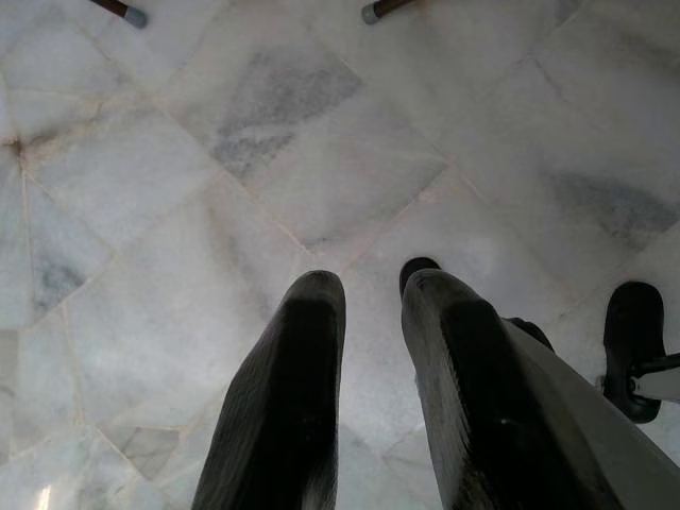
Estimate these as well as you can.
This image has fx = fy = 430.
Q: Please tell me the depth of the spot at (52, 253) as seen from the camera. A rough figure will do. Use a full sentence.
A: The range from the camera to the spot at (52, 253) is 29 in.
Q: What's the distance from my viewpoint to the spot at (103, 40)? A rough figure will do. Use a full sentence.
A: Judging by eye, the spot at (103, 40) is 29 in from the camera.
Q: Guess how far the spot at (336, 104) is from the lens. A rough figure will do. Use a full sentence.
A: Relative to the camera, the spot at (336, 104) sits at a depth of 27 in.
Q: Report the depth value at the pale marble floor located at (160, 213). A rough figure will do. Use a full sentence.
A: The pale marble floor located at (160, 213) has a depth from the camera of 28 in.
